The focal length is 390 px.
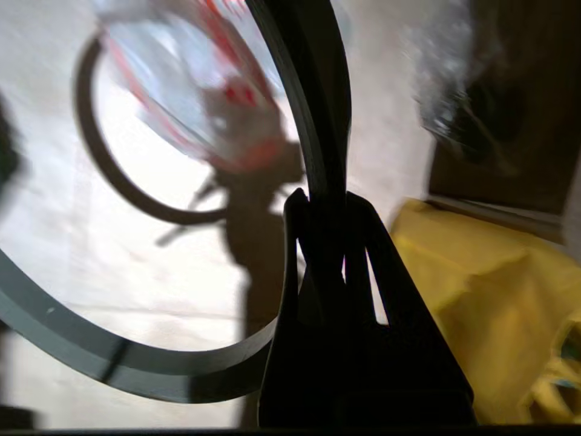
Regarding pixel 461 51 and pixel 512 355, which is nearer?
pixel 512 355

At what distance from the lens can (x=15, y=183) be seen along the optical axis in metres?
0.553

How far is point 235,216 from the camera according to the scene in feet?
1.994

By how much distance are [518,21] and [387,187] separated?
0.309 meters

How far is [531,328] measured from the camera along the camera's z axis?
1.161ft

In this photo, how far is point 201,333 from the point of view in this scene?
631mm

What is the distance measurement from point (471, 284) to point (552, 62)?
0.371 meters

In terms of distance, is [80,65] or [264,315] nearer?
[80,65]

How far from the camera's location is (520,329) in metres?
0.373

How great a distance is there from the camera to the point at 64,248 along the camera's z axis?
0.578 meters

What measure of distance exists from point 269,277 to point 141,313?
0.203 meters

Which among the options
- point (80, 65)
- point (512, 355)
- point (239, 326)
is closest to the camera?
point (512, 355)

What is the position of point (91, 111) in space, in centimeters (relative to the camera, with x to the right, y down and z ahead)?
(-27.5, -14.7, 55.3)

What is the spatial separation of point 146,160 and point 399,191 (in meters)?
0.396

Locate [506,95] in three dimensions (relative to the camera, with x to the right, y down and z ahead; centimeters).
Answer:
(31.9, -18.0, 56.3)

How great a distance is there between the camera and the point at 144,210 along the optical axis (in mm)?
585

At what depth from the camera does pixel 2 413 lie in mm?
608

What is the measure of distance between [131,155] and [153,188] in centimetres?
5.4

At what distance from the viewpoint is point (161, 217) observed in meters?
0.591

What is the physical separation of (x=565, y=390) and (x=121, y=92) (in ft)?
2.120

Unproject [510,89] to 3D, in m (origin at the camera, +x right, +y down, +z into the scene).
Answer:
(0.324, -0.189, 0.563)

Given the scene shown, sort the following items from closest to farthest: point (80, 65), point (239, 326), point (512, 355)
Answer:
1. point (512, 355)
2. point (80, 65)
3. point (239, 326)
